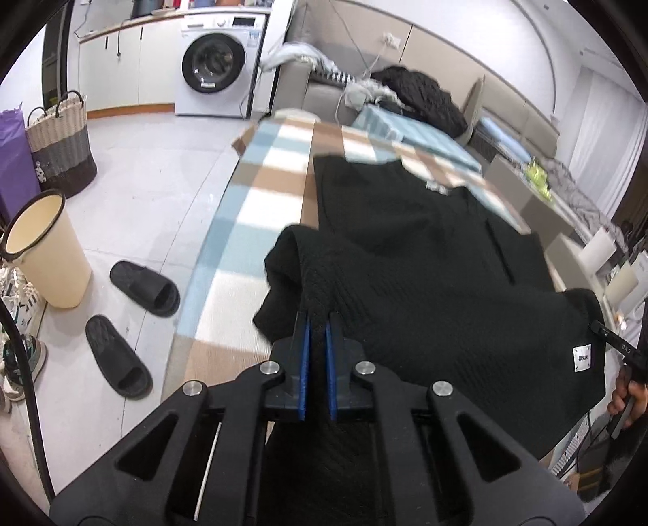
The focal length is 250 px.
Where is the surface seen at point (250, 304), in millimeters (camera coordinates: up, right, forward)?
(-44, -55, 206)

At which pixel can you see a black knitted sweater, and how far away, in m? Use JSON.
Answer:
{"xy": [425, 250], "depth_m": 0.290}

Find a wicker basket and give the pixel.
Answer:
[60,141]

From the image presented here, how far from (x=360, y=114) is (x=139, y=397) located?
6.187 feet

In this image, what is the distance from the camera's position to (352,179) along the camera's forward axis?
1.215 ft

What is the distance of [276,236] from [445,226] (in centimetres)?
25.6

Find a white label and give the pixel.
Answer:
[581,357]

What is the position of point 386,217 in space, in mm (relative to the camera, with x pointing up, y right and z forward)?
(47, 95, 321)

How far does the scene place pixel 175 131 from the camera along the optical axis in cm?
145.1

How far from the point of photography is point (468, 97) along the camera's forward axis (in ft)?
7.230

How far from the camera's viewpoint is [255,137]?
1.432ft

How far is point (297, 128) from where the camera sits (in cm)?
51.7

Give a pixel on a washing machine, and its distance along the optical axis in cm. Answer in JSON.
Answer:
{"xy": [215, 69], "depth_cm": 141.6}

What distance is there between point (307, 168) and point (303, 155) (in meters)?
0.048

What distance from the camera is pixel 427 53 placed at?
1.806 m

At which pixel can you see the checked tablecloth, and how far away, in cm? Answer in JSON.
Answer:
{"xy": [266, 190], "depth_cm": 32.2}

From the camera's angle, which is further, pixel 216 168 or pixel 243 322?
pixel 216 168

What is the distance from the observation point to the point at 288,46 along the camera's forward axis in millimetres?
1235

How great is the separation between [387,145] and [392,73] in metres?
1.633

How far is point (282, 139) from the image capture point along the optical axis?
45.4 centimetres

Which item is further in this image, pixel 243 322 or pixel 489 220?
pixel 489 220

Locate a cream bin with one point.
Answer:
(44,247)

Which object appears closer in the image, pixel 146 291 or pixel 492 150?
pixel 146 291
